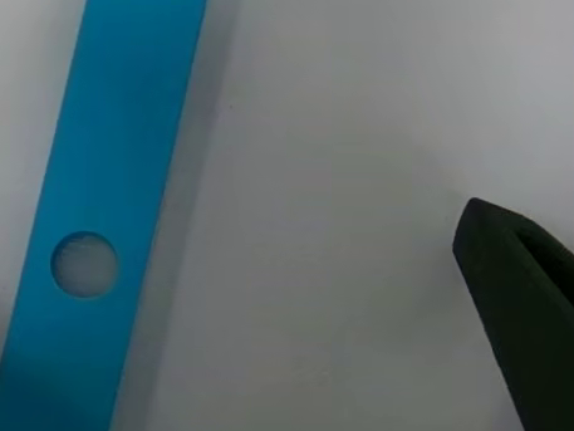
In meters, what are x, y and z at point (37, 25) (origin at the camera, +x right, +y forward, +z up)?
(-0.041, 0.132, 0.032)

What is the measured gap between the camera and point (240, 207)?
0.134m

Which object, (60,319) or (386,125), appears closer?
(60,319)

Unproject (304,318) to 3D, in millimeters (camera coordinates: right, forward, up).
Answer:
(2, 133, -16)

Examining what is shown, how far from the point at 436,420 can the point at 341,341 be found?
1.9 centimetres

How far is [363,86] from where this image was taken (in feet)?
0.466

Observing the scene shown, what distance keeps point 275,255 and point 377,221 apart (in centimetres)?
1.7

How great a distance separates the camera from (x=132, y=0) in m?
0.128

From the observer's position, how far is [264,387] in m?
0.130

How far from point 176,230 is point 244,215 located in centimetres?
1.1

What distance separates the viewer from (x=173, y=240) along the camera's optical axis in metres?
0.131

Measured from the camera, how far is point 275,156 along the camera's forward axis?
137 mm

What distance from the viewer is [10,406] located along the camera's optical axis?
0.114 m

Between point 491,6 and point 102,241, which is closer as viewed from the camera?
point 102,241

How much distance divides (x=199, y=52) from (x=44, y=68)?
2.6cm

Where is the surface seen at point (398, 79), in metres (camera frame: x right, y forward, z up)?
(0.017, 0.143, 0.022)

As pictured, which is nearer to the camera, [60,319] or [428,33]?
[60,319]

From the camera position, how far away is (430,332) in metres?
0.138

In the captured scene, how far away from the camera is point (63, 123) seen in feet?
0.403

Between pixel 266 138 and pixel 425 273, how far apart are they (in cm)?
3.3
